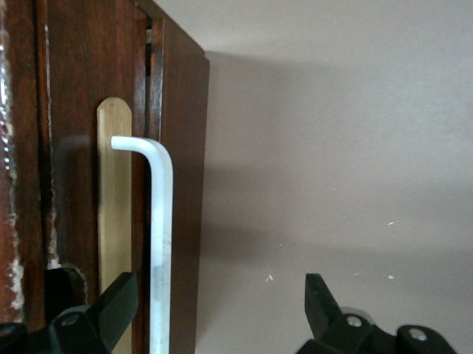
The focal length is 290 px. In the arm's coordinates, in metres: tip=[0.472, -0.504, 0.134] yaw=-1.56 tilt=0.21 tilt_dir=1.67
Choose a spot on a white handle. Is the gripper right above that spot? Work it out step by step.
White handle: pixel (160, 244)
Spot straight below the gripper: (257, 223)
Error right in the image ≈ -0.030 m
Error up in the image ≈ 0.028 m, ignoring height (the point only appears below the landing spot because of the viewpoint)
Image right, in the arm's axes = (cos(yaw), sin(yaw)) = (cos(-1.56), sin(-1.56)) = (0.011, -1.000)
Image up, in the arm's axes = (-sin(yaw), cos(yaw)) = (1.000, 0.011)
Move = error right · image right + error up · image up = -0.030 · (0.011, -1.000) + 0.028 · (1.000, 0.011) = (0.028, 0.030) m
Goal = tip + move = (0.472, -0.504) + (0.028, 0.030) = (0.500, -0.474) m
Distance to move = √(0.028² + 0.030²) = 0.041 m
Lined up (within 0.02 m)? 0.041 ≥ 0.02, so no
